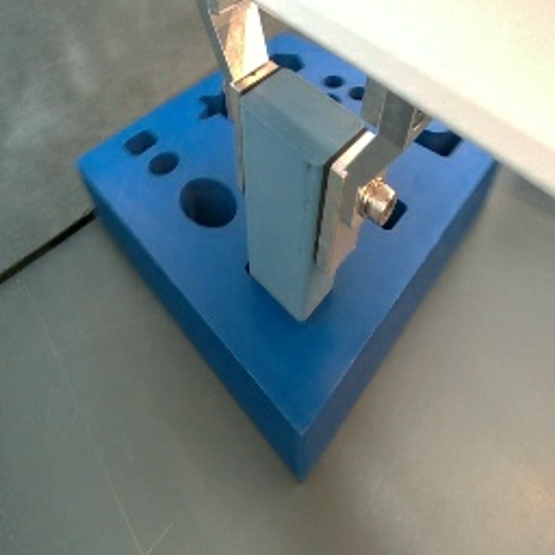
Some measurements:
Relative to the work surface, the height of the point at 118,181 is 4.9 centimetres.
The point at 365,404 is 0.0 centimetres above the work surface.
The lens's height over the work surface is 18.4 centimetres.
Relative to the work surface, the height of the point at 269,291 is 4.9 centimetres.
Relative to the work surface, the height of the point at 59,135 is 4.5 centimetres.
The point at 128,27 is 7.7 centimetres above the work surface.
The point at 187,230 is 4.9 centimetres above the work surface.
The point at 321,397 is 4.6 centimetres above the work surface.
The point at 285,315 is 4.6 centimetres above the work surface.
